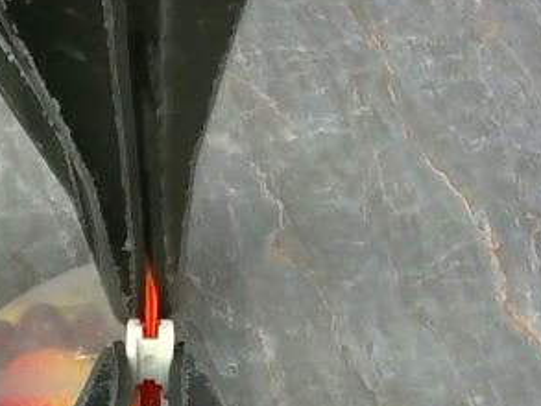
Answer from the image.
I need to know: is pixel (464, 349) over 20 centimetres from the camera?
yep
